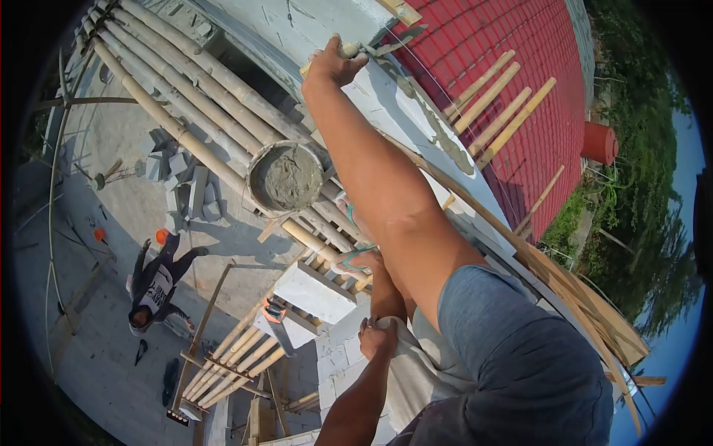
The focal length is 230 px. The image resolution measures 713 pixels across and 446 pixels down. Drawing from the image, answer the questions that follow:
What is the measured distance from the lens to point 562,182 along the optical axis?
10.010ft

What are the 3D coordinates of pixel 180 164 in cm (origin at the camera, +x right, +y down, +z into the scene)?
(-163.8, -55.1, 151.1)

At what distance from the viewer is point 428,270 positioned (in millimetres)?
204

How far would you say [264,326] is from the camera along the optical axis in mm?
1066

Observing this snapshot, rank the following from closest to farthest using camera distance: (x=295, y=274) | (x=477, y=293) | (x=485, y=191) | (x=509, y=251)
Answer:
(x=477, y=293) → (x=485, y=191) → (x=509, y=251) → (x=295, y=274)

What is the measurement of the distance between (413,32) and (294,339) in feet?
4.548

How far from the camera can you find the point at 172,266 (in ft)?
5.462

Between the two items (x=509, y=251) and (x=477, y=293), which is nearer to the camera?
(x=477, y=293)

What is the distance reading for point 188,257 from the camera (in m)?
2.052

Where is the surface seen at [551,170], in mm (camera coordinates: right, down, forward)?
(2991, -875, 2609)

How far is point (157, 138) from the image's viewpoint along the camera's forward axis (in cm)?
131.9

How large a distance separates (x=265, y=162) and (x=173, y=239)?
1.944 m

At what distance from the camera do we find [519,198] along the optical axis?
2643 mm

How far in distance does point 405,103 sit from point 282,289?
0.906m

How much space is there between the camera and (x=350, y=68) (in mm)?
325

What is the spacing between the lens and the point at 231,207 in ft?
7.479

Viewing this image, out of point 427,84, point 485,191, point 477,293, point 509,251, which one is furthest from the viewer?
point 427,84

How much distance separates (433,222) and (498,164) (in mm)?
2409

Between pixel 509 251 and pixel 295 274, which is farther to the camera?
pixel 295 274

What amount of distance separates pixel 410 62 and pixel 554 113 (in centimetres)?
233.5

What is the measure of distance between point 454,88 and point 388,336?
68.37 inches

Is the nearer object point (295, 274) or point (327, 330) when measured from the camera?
point (295, 274)

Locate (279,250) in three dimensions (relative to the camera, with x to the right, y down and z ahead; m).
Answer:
(-0.998, 0.289, 2.618)
